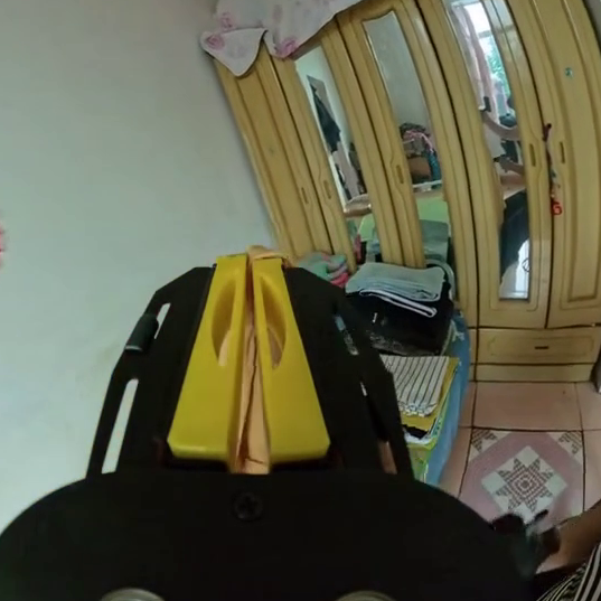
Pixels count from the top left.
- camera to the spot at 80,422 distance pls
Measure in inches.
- 38.6 in
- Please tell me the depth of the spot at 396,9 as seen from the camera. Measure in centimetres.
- 100.1 cm
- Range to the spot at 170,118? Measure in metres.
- 1.255 m
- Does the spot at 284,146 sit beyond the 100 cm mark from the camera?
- yes
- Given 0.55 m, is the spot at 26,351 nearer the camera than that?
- no
